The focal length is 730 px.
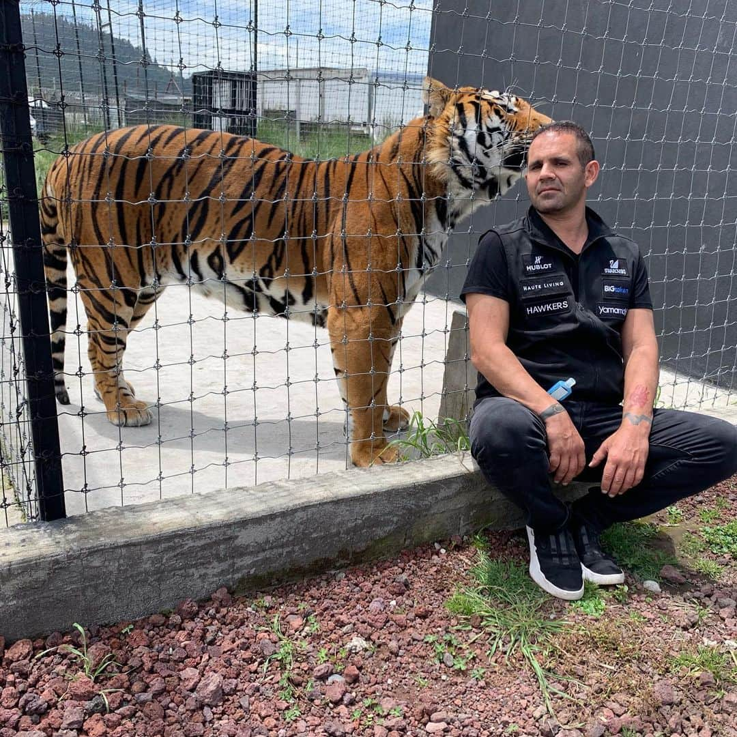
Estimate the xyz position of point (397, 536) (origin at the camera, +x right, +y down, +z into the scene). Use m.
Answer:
(0.11, 0.63, 2.76)

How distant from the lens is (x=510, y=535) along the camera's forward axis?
2965 millimetres

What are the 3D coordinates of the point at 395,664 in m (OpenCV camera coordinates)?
(0.08, 0.90, 2.24)

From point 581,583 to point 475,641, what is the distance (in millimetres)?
468

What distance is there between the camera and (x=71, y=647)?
216cm

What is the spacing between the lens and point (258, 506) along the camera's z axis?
2.47 meters

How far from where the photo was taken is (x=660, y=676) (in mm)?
2223

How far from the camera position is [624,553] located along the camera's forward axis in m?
2.84

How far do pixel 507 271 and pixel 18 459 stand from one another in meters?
2.21

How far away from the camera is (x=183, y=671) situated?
6.99 ft

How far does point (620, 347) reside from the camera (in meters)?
2.78

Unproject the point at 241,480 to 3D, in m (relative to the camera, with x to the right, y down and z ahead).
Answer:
(-0.61, 0.54, 3.51)

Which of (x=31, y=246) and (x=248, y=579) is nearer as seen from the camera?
(x=31, y=246)

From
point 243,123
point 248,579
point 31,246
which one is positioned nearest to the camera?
point 31,246

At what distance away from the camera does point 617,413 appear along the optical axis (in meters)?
2.68

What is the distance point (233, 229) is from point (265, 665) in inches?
95.0

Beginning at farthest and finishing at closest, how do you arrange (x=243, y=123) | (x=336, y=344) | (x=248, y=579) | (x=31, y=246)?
1. (x=243, y=123)
2. (x=336, y=344)
3. (x=248, y=579)
4. (x=31, y=246)

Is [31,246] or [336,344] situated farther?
[336,344]

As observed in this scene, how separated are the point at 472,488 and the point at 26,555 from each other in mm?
1591

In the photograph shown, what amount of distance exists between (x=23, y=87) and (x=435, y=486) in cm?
187

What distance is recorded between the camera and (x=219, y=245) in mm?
3826

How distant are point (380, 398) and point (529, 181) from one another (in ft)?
4.52

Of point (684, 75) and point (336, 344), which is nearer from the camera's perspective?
point (336, 344)
